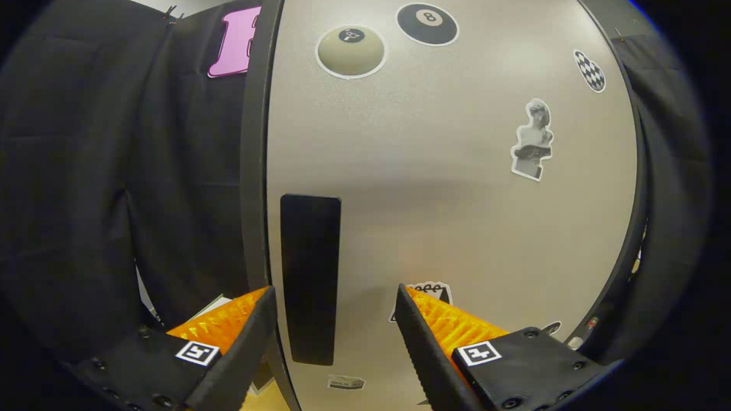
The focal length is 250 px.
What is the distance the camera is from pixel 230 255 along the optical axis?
60.1cm

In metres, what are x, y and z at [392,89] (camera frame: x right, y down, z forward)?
(0.017, -0.077, 0.133)

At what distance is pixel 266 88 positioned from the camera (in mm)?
127

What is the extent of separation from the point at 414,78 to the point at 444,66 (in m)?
0.02

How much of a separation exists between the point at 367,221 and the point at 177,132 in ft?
2.20

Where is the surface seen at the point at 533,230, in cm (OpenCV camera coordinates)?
(12.6, 2.3, 15.9)

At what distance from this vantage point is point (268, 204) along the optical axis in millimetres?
143

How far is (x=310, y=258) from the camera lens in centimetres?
15.3

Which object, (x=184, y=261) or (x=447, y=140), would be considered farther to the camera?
(x=184, y=261)

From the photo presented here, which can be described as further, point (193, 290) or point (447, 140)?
point (193, 290)

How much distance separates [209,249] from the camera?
58.3 centimetres

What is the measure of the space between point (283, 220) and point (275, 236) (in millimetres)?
13

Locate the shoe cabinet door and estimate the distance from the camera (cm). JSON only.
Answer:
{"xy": [452, 197], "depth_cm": 14.9}

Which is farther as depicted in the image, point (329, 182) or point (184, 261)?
point (184, 261)

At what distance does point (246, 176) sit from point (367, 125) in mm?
79

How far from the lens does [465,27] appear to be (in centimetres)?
12.2

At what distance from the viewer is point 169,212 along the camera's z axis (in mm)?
539

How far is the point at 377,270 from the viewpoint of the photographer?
15.8 centimetres
